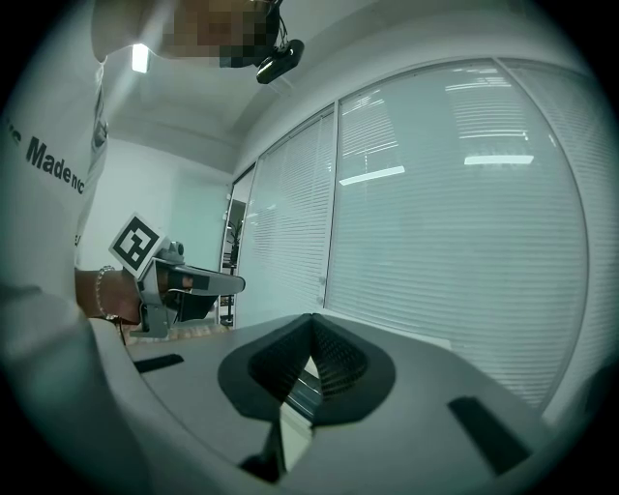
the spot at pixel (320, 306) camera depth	632 mm
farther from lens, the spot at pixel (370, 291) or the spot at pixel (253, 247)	The spot at pixel (253, 247)
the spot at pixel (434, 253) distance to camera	373 mm
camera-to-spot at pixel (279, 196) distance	1023 mm
